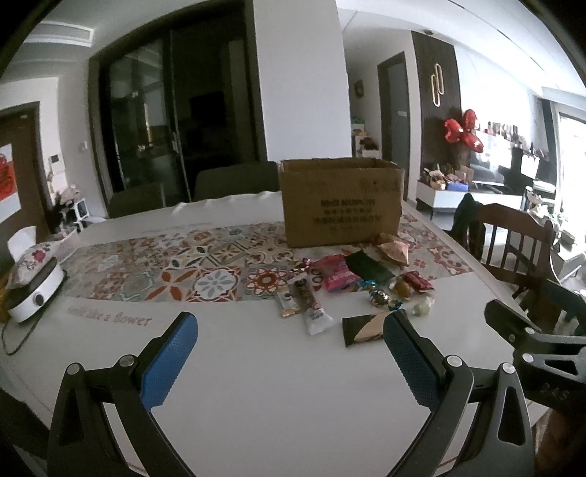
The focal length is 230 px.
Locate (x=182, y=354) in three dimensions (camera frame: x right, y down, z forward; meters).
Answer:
(-0.048, 0.047, 0.085)

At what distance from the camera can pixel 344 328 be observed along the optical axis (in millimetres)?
255

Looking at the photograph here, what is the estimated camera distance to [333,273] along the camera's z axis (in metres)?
0.33

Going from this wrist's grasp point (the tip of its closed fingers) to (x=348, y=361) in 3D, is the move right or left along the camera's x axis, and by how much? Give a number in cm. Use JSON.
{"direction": "right", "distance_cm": 6.4}

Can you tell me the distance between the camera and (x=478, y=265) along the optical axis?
0.32 meters

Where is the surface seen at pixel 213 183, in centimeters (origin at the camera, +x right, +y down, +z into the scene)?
(-31.5, -27.1, 86.0)

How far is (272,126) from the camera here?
4.413ft

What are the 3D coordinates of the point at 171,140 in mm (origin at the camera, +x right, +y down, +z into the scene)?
(-919, -846, 1429)

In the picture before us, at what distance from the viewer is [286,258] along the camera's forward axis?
413mm

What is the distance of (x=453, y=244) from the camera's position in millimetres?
394

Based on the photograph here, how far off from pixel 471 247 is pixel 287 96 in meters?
1.36

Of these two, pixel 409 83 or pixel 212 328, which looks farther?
pixel 409 83

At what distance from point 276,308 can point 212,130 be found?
1.65 metres

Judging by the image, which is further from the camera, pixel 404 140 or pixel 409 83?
pixel 404 140

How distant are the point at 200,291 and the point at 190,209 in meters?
0.50

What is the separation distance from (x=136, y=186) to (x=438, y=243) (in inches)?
83.75

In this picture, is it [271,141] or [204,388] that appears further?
[271,141]

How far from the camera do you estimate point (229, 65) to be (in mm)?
1240

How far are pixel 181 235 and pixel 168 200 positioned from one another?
55.46 inches

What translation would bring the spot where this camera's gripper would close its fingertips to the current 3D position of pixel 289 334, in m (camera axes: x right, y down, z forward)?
(-0.001, 0.069, 0.130)

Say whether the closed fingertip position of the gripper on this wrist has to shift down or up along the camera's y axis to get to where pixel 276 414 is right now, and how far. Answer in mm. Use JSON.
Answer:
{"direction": "down", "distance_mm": 122}

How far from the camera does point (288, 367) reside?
0.724ft

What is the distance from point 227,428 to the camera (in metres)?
0.16

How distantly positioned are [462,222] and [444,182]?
1924 mm

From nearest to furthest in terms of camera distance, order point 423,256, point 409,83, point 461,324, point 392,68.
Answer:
point 461,324
point 423,256
point 409,83
point 392,68

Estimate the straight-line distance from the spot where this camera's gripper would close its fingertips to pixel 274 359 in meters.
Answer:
0.13

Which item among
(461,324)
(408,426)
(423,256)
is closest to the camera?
(408,426)
